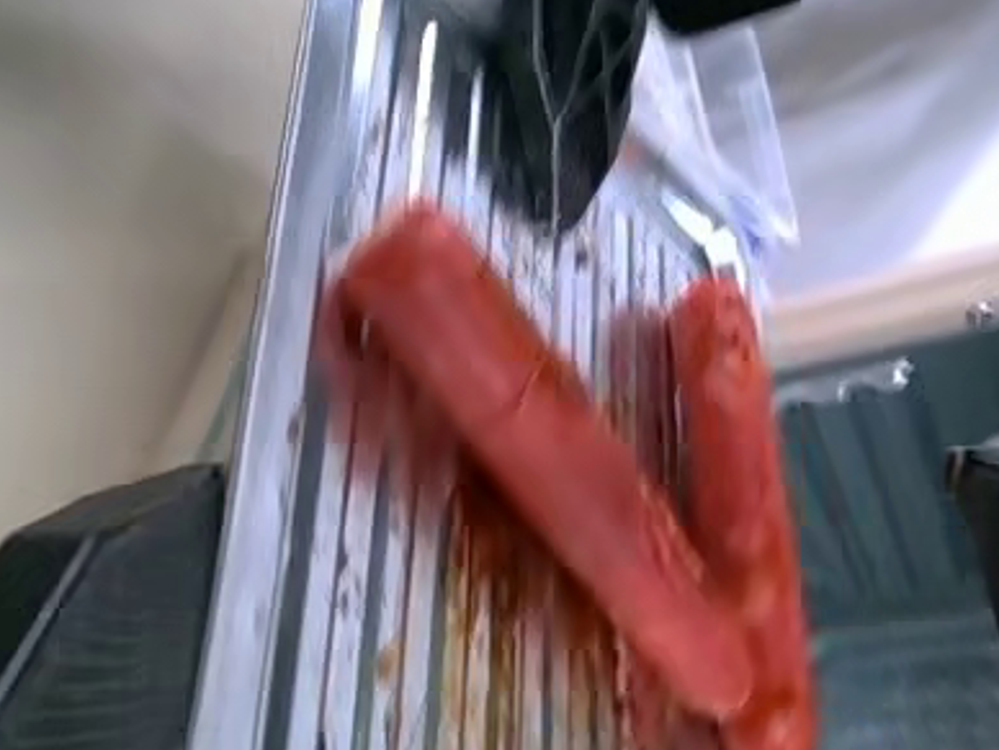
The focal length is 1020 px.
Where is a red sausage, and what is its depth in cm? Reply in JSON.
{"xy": [418, 284], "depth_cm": 11.4}
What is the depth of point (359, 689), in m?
0.11
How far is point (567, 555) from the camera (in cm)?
14.0
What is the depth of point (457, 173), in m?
0.15
